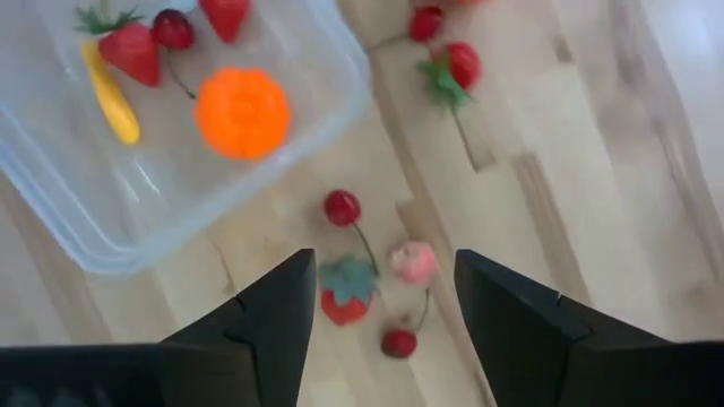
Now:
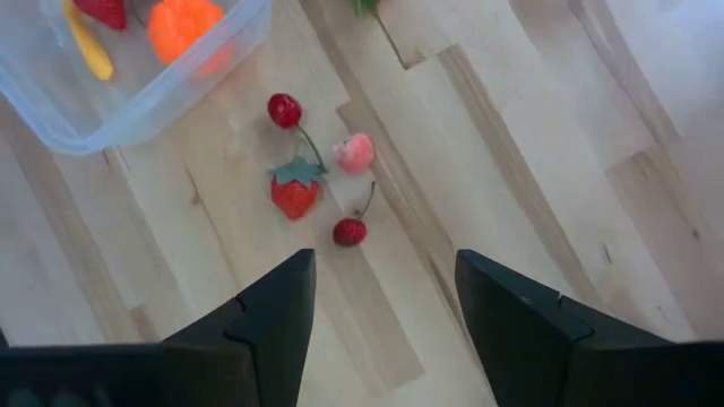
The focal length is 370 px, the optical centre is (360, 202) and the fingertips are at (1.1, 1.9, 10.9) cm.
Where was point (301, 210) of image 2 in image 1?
[350, 319]
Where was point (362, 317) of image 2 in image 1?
out of view
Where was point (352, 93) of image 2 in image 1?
[415, 190]
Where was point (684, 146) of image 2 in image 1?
out of view
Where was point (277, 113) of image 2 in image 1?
[334, 212]
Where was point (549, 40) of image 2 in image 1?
[626, 157]
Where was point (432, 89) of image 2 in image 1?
[500, 195]
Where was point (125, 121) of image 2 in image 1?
[171, 236]
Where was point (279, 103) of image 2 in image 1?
[338, 202]
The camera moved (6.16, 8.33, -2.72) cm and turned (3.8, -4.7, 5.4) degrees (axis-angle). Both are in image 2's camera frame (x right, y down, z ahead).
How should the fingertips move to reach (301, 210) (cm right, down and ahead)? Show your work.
Same point in image 1: (350, 319)
Lens distortion: small
With the camera's turn undone = (350, 319) rotated by (-3.8, 4.7, -5.4) degrees = (393, 346)
Shift in y = 346 - 210 = 136 px
Pixels from centre = 346 - 202 = 144 px
Depth = (focal length × move down - pixels from centre × move ahead) / shift = (370 × 8.33 - 144 × (-2.72)) / 136 = (3082.1 - (-391.68)) / 136 = 3473.78 / 136 = 25.5 cm
Right of the camera = (x - centre x) × depth / focal length = (301 - 360) × 25.5 / 370 = -4.1 cm
Down from the camera = (y - centre y) × depth / focal length = (210 - 202) × 25.5 / 370 = 0.6 cm
Offset = (right, down, depth) - fingertips = (-4.1, 0.6, 25.5) - (1.1, 1.9, 10.9) = (-5.2, -1.3, 14.6) cm
Between the fingers? no
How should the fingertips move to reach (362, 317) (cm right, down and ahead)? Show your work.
Same point in image 1: out of view, so can't triangulate
Depth by eye ≈ 26.3 cm
Right of the camera = (x - centre x) × depth / focal length = (362 - 360) × 26.3 / 370 = 0.1 cm
Down from the camera = (y - centre y) × depth / focal length = (317 - 202) × 26.3 / 370 = 8.2 cm
Offset = (right, down, depth) - fingertips = (0.1, 8.2, 26.3) - (1.1, 1.9, 10.9) = (-1.0, 6.3, 15.4) cm
Between the fingers? no
